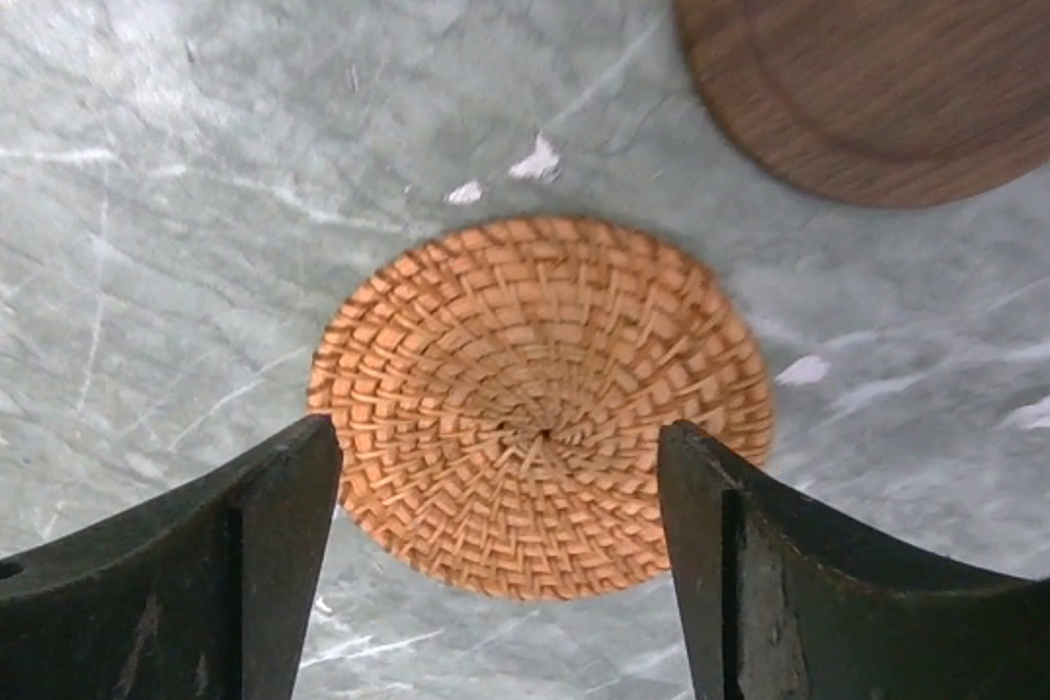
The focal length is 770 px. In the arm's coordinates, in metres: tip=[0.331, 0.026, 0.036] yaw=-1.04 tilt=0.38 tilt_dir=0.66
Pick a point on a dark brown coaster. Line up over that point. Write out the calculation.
Dark brown coaster: at (904, 39)
Spot straight below the gripper: (517, 364)
Error right in the picture ≈ 0.068 m
Error up in the picture ≈ 0.069 m
Picture right, in the arm's axes = (cos(yaw), sin(yaw)) = (cos(-1.04), sin(-1.04)) = (0.506, -0.862)
Picture up, in the arm's axes = (-sin(yaw), cos(yaw)) = (0.862, 0.506)
Move = error right · picture right + error up · picture up = 0.068 · (0.506, -0.862) + 0.069 · (0.862, 0.506) = (0.094, -0.024) m
Target = tip + move = (0.331, 0.026) + (0.094, -0.024) = (0.425, 0.002) m
Distance to move = √(0.094² + (-0.024)²) = 0.097 m
Lined up before the move (within 0.02 m)? 0.097 ≥ 0.02, so no
